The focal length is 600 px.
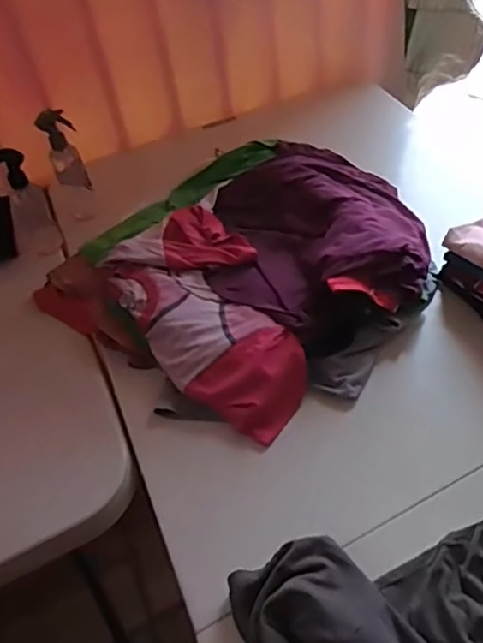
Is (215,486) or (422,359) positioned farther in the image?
(422,359)

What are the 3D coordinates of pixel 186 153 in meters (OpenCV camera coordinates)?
(-0.120, -0.369, 1.306)

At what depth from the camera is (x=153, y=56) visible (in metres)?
1.150

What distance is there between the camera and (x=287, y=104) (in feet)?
4.356

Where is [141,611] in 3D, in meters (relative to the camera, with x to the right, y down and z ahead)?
(-0.225, 0.670, 1.556)

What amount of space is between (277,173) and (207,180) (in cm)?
14.8

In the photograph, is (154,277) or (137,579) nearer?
(154,277)

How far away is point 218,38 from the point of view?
1.153 meters

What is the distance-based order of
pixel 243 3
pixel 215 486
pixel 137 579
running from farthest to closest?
pixel 137 579
pixel 243 3
pixel 215 486

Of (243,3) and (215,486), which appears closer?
(215,486)

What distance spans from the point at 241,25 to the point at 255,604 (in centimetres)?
100.4

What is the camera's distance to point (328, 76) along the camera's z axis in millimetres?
1318

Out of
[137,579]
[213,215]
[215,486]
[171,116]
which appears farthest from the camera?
[137,579]

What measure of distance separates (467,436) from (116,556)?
1.072 m

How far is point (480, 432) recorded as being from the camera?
79.6cm

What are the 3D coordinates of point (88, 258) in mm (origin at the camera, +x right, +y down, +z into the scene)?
(-231, -99, 951)

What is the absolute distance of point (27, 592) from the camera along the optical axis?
1.312 m

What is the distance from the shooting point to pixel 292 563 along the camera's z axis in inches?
25.68

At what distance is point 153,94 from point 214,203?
13.24 inches

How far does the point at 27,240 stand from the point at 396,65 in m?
0.986

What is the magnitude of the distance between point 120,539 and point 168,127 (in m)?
1.001

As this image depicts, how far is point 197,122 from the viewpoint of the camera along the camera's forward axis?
1.268m

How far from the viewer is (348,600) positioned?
1.991 feet
